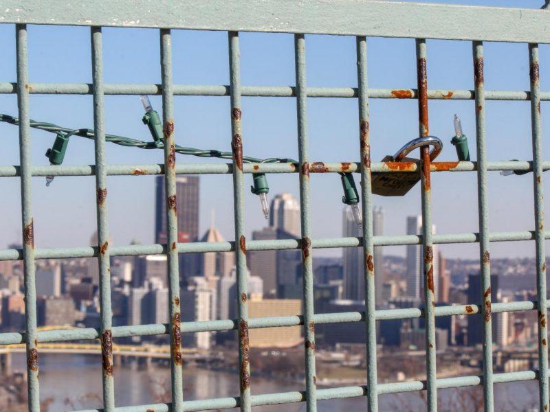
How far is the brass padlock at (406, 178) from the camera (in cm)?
157.5
